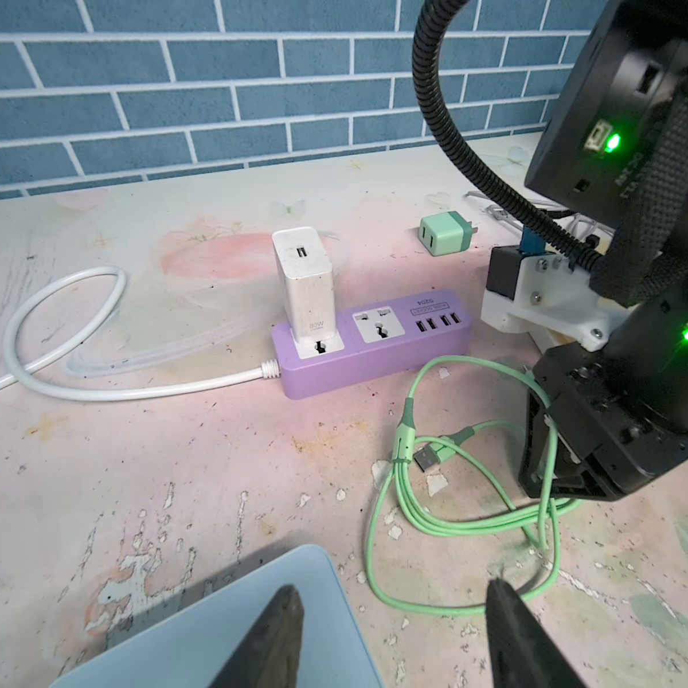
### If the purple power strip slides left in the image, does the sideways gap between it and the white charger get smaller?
yes

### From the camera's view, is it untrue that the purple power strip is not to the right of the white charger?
yes

